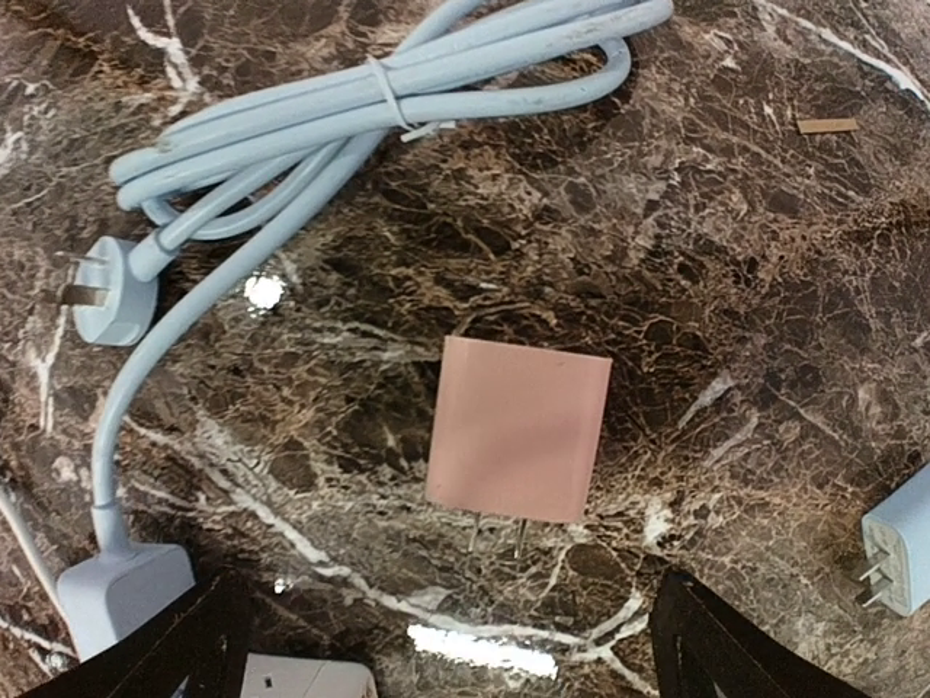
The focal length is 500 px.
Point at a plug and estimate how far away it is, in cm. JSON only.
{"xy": [519, 431], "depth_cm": 11.6}
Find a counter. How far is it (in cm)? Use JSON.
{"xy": [727, 220], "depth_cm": 13.6}
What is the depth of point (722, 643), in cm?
6.4
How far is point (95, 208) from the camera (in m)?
0.157
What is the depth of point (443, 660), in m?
0.145
